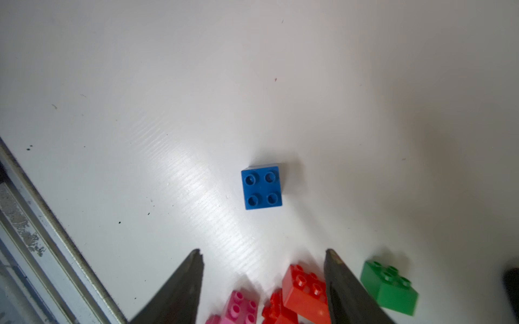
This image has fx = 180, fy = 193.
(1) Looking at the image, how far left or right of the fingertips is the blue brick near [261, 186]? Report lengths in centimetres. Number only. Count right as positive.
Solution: -0.3
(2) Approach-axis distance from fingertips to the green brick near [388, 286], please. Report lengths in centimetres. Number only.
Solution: 3.2
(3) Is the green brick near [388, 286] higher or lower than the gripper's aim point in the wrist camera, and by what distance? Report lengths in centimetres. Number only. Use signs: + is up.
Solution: -7.3
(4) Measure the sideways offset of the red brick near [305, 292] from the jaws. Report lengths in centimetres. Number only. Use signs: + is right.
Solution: +3.6
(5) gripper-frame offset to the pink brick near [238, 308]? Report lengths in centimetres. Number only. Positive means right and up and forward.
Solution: (-2.5, -10.8, +3.2)
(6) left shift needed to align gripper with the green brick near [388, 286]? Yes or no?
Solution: no
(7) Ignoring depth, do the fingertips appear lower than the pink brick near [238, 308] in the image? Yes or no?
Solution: no
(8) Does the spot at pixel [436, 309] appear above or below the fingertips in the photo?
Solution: below
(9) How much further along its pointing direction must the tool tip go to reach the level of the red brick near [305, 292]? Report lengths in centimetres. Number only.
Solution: 3.4
